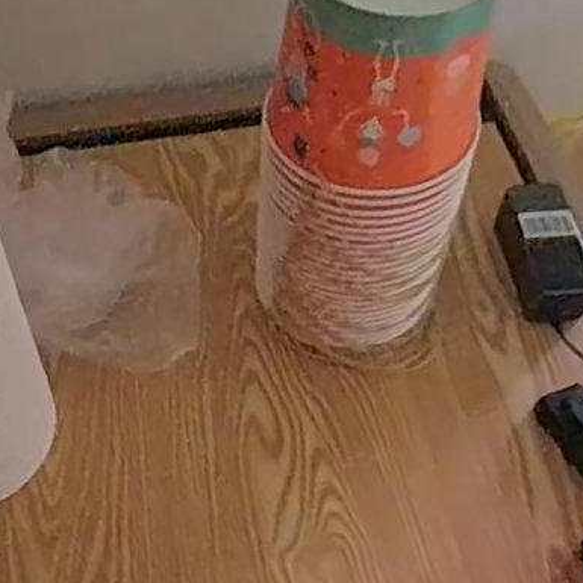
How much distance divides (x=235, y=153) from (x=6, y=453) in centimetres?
42.3

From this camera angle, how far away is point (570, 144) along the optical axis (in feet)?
4.192

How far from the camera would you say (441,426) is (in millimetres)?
749

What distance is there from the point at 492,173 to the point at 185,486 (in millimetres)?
465

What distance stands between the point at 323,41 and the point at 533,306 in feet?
1.225

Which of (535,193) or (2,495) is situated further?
(535,193)

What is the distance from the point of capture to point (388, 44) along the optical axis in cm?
55.8

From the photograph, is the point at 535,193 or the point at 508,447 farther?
the point at 535,193

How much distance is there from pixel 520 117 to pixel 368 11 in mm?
493

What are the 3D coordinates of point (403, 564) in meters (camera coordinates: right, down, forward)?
(0.087, 0.214, 0.677)

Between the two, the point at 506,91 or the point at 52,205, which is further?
the point at 506,91

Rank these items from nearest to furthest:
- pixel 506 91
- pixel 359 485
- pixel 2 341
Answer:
pixel 2 341 < pixel 359 485 < pixel 506 91

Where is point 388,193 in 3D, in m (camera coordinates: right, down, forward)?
(0.067, -0.069, 0.635)

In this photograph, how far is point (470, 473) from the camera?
725 mm

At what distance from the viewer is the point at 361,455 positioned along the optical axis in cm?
72.8

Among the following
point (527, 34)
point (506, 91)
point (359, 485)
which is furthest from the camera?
point (527, 34)

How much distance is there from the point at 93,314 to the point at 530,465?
39.5cm

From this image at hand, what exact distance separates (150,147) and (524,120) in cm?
40.9

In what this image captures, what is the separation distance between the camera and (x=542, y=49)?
1.892 metres

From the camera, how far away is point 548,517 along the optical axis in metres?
0.708

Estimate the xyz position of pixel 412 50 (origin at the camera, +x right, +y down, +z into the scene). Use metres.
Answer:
(0.073, -0.148, 0.564)

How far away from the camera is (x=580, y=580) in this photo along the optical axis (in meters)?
0.670

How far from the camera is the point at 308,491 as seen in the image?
70.6cm
